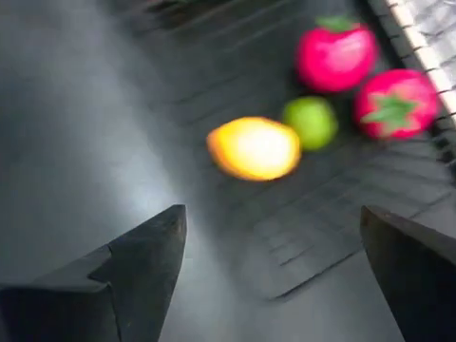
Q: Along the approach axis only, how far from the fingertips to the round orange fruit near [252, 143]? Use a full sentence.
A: Counting only the direction the gripper points, the round orange fruit near [252, 143] is ahead of the jaw tips by 0.18 m.
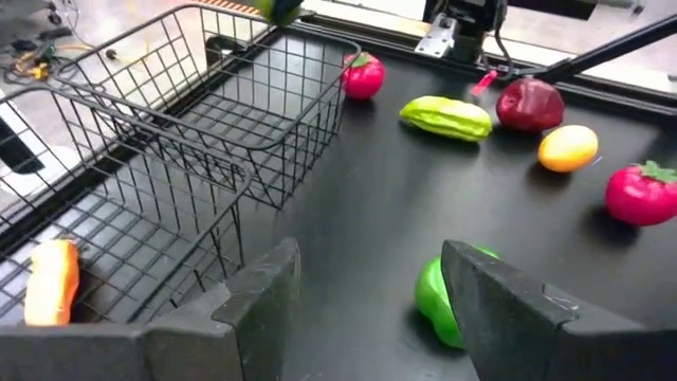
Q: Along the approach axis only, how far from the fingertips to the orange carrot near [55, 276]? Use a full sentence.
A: Counting only the direction the gripper points, the orange carrot near [55, 276] is ahead of the jaw tips by 0.16 m.
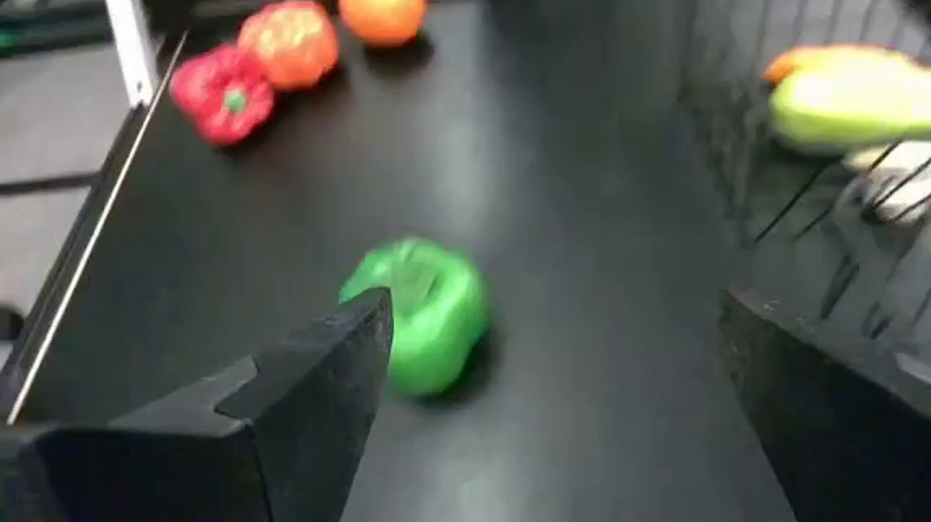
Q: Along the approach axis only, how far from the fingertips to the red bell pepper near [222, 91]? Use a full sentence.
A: Counting only the direction the gripper points, the red bell pepper near [222, 91] is ahead of the jaw tips by 0.34 m.
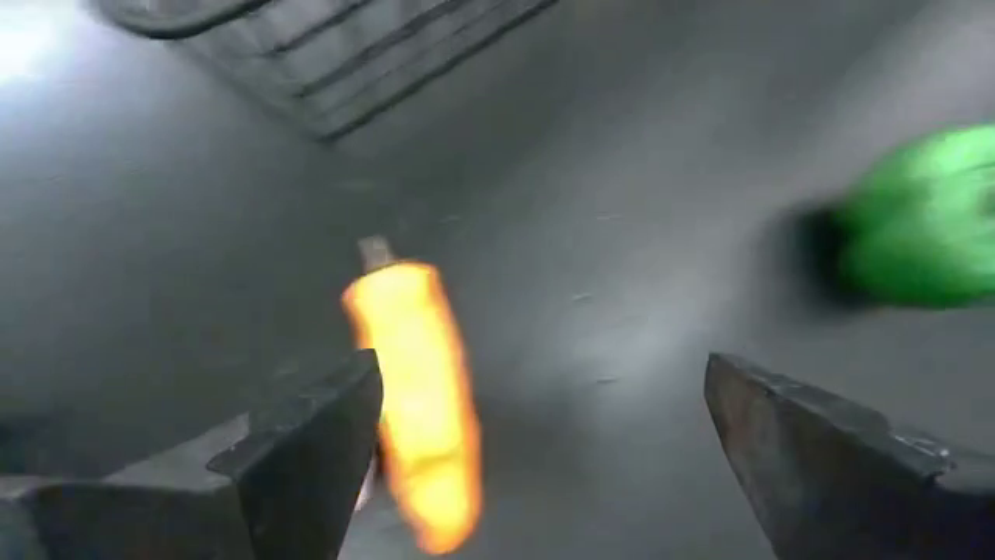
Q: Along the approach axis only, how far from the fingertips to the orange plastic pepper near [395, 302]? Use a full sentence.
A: Counting only the direction the gripper points, the orange plastic pepper near [395, 302] is ahead of the jaw tips by 0.10 m.
